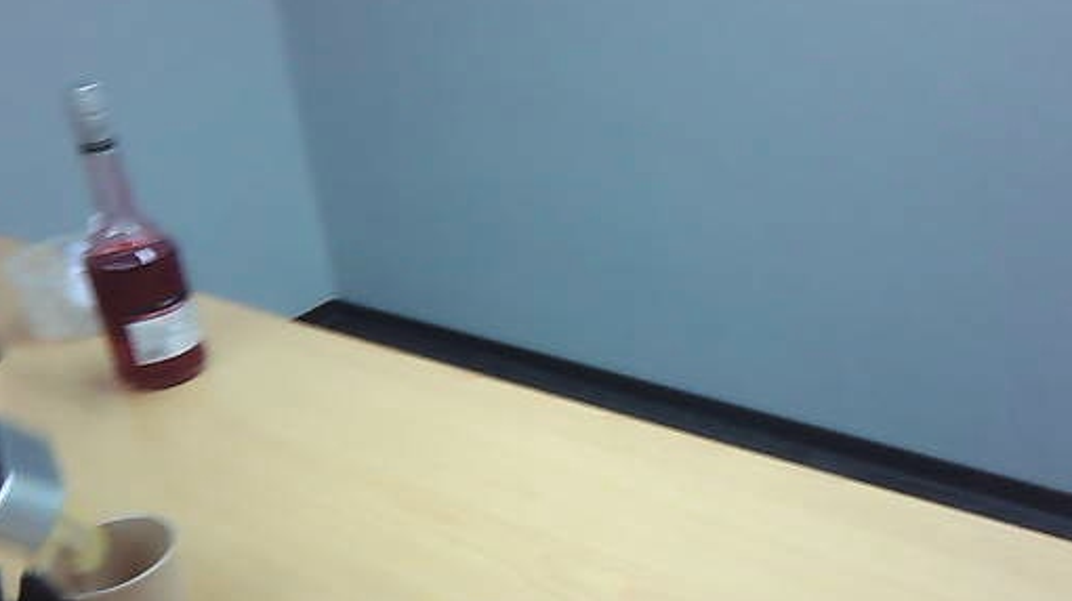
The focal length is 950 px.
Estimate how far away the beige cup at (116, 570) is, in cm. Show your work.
Real size ≈ 7.5 cm
Edge pixels: (51, 570), (179, 570)
Apparent size = 179 - 51 = 128 px
Distance from the camera = focal length · real size / apparent size = 950 · 7.5 / 128 = 55.7 cm
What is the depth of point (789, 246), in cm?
187.8
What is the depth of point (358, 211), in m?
2.683
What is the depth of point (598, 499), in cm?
72.1
